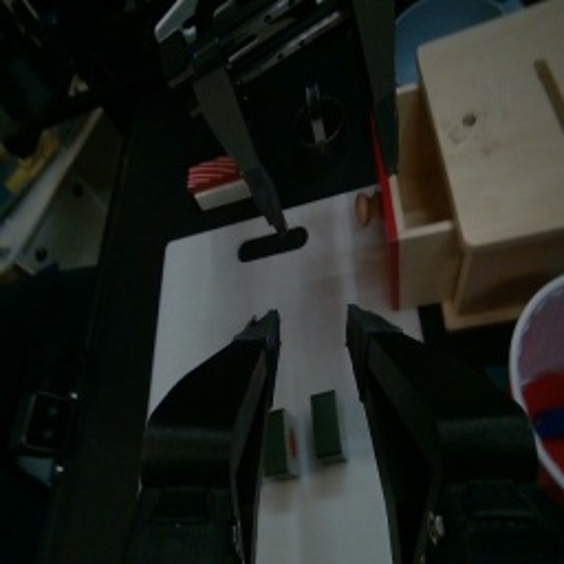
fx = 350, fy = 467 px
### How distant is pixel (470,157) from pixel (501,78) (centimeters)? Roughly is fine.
Approx. 6 centimeters.

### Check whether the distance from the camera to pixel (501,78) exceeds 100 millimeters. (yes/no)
Yes.

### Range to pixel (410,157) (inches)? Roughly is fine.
Approx. 13 inches.

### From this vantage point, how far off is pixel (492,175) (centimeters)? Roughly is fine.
Approx. 22 centimeters.

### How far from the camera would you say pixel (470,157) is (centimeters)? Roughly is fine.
Approx. 23 centimeters.

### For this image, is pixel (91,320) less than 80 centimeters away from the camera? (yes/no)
Yes.

